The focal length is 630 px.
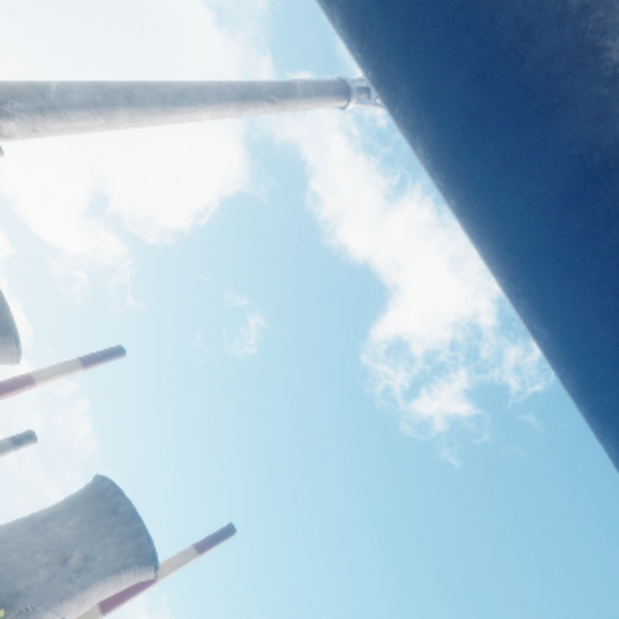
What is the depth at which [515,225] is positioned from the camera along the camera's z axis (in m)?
1.22

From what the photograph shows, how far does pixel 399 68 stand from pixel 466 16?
18 centimetres

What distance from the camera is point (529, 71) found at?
116 centimetres

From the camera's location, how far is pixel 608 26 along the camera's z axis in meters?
1.13

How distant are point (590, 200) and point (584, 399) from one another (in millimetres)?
410

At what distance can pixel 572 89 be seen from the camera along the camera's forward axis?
44.1 inches

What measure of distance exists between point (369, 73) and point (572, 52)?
48cm

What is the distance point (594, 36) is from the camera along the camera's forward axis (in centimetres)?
113

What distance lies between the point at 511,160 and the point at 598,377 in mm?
448

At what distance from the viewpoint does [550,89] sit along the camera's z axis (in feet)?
3.73

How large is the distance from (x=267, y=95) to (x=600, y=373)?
208 inches

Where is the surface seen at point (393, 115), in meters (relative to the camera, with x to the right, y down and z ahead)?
(0.20, -0.42, 1.47)

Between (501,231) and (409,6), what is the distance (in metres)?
0.45

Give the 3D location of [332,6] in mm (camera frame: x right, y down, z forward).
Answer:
(70, -641, 1498)

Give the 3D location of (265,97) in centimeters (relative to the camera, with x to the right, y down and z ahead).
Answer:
(-30, -178, 598)

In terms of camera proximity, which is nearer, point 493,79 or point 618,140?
point 618,140

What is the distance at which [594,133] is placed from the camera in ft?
3.61

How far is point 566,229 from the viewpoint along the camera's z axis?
3.72 ft

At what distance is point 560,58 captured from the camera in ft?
3.71
